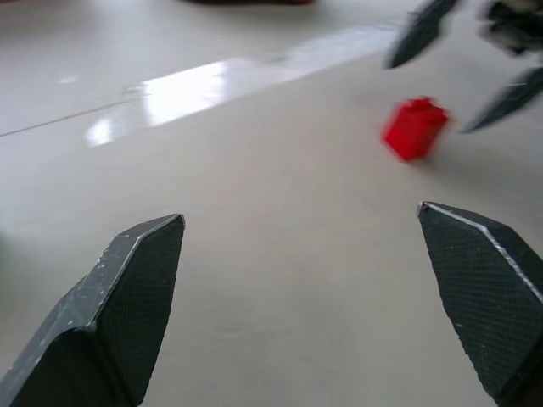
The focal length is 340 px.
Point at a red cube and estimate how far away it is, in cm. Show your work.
Location: (416, 126)
Edge pixels: (395, 113), (434, 142)
Span in the image = √((434 − 395)² + (142 − 113)²) = 49 px
Actual span ≈ 3.8 cm
Distance from the camera = focal length × actual span / span in the image = 340 × 3.8 / 49 = 26.4 cm
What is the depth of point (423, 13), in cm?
25.6
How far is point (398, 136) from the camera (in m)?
0.268
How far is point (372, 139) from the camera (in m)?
0.282
